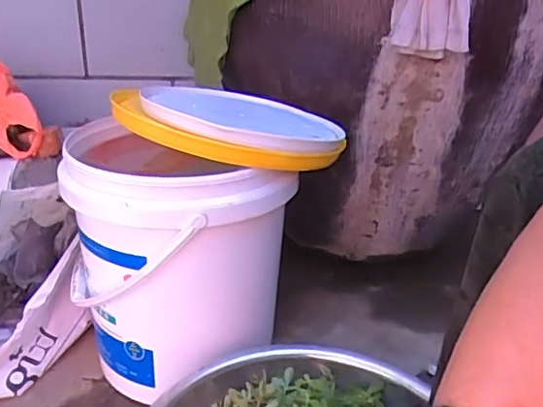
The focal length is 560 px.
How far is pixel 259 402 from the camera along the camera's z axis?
627 mm

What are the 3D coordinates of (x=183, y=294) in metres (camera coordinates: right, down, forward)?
(-0.107, 0.111, 0.682)

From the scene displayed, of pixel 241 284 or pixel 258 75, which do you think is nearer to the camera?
pixel 241 284

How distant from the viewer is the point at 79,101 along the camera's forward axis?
4.490ft

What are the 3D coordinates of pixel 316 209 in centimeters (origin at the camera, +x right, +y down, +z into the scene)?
(7.9, 1.1, 99.0)

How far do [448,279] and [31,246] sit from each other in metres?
0.750

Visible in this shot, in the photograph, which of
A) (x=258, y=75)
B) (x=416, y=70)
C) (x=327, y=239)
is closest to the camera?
(x=416, y=70)

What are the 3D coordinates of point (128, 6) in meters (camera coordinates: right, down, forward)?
(-0.347, -0.479, 1.345)

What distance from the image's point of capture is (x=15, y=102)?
1094 millimetres

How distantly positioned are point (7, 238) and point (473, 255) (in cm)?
68.6

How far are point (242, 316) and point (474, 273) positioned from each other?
0.351m

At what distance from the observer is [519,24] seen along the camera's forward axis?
2.510 feet

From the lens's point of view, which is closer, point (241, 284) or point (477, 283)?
point (477, 283)

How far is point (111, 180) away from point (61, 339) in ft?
1.105

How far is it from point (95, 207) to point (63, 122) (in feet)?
2.899

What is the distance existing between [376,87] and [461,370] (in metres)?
0.581

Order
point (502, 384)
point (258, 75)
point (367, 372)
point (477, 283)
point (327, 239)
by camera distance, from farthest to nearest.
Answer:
point (327, 239) → point (258, 75) → point (367, 372) → point (477, 283) → point (502, 384)

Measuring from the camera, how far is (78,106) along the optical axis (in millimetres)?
1375

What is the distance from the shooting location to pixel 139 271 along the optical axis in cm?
63.4

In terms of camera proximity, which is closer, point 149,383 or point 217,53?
point 149,383

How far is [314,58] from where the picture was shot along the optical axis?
78.8 centimetres

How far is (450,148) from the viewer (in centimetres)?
85.5

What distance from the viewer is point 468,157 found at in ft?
2.906
